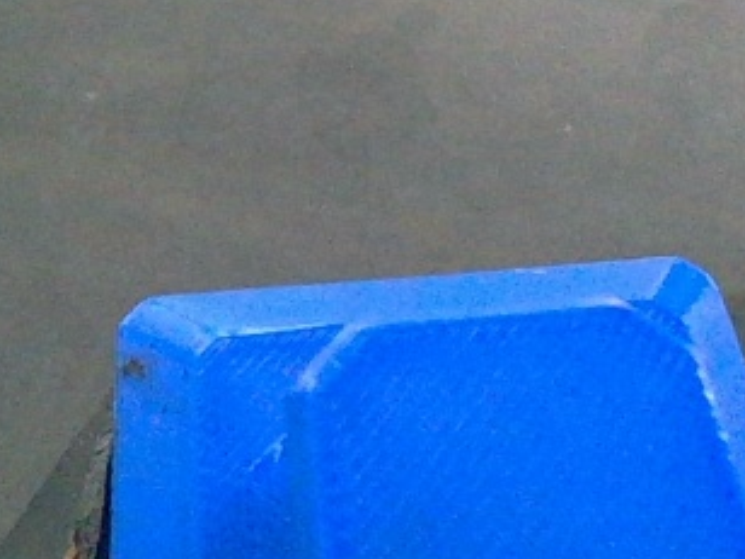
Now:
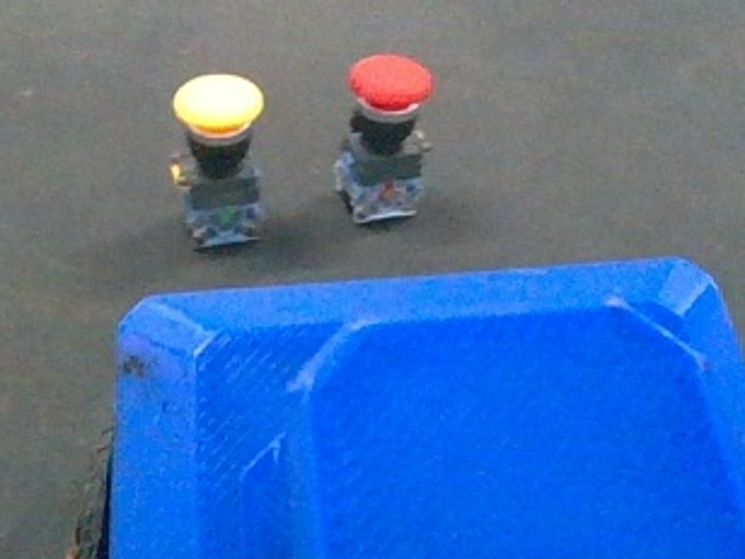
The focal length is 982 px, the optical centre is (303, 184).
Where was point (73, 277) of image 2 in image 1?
hidden
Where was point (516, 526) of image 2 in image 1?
on the gripper
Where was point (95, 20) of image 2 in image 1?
[617, 63]
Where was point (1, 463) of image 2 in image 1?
hidden
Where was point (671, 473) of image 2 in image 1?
on the gripper
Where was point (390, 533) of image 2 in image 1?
on the gripper
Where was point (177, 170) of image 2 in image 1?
out of view
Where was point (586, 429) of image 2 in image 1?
on the gripper
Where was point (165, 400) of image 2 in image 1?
on the gripper
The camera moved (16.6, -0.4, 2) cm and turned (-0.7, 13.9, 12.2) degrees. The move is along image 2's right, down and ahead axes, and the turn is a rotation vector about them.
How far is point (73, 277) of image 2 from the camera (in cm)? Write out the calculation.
Match in image 1: hidden, so can't triangulate
Depth: about 45.1 cm
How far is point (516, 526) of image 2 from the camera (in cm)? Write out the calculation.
Match in image 1: it moves with the camera, so can't triangulate
Depth: about 6.4 cm
